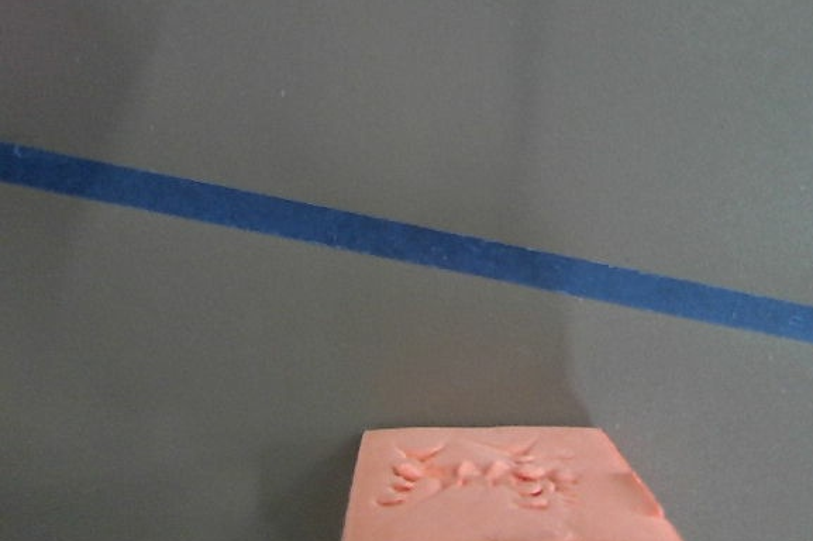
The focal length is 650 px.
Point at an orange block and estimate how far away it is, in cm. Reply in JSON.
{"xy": [445, 499], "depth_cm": 12.8}
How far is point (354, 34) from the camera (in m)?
0.164
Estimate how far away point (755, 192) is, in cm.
17.3
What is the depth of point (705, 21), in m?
0.169
